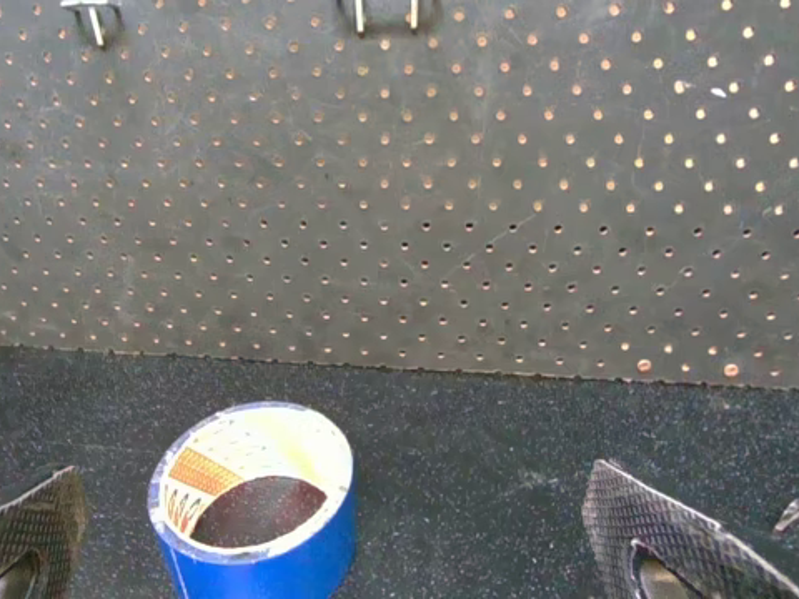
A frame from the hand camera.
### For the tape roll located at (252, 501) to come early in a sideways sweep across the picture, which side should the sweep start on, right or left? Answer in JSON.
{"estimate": "left"}

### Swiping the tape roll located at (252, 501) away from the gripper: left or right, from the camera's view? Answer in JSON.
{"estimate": "left"}

